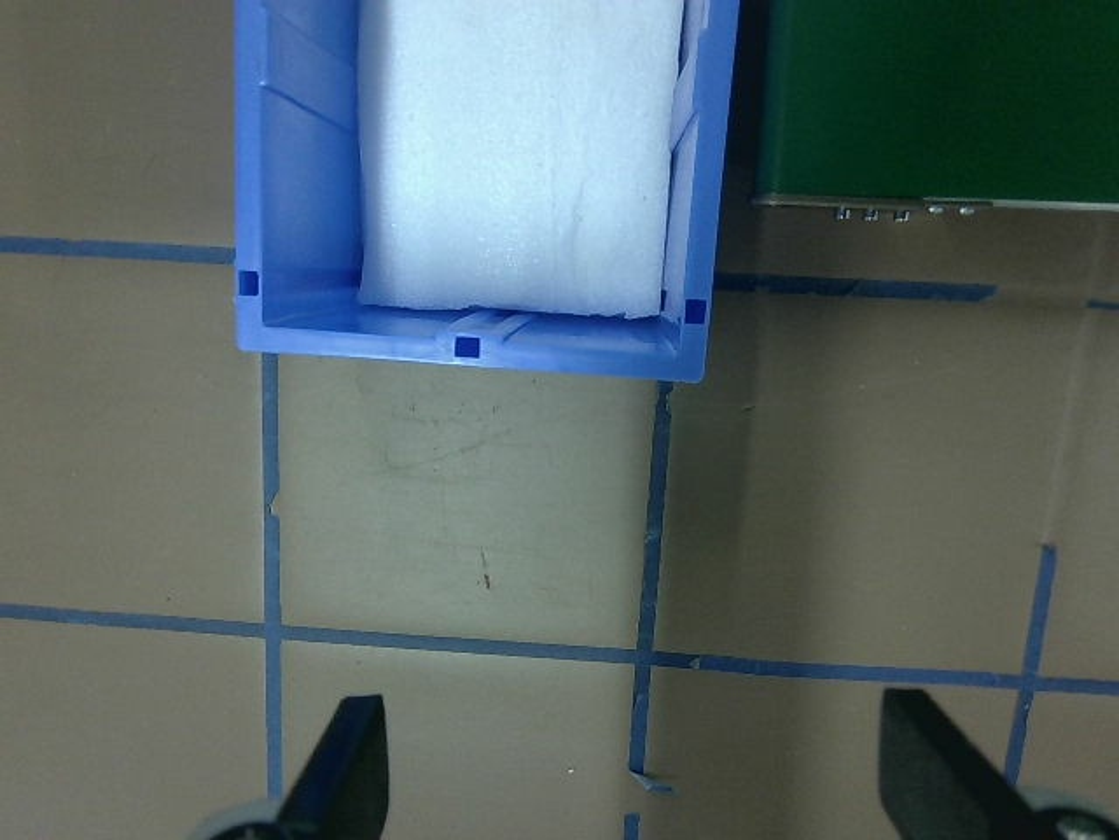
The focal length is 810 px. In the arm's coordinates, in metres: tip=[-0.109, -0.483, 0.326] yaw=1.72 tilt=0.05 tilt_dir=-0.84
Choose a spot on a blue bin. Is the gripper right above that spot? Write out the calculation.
Blue bin: pixel (298, 44)
Spot straight below the gripper: (612, 439)
Gap right in the image ~ -0.136 m
Gap up in the image ~ 0.197 m
Image right, in the arm's axes = (cos(yaw), sin(yaw)) = (cos(1.72), sin(1.72)) = (-0.149, 0.989)
Image up, in the arm's axes = (-sin(yaw), cos(yaw)) = (-0.989, -0.149)
Move = gap right * image right + gap up * image up = -0.136 * (-0.149, 0.989) + 0.197 * (-0.989, -0.149) = (-0.175, -0.164) m
New position = tip + move = (-0.109, -0.483) + (-0.175, -0.164) = (-0.284, -0.647) m
Distance to move = sqrt((-0.175)**2 + (-0.164)**2) = 0.240 m
Lined up (within 0.02 m)? 0.240 >= 0.02, so no
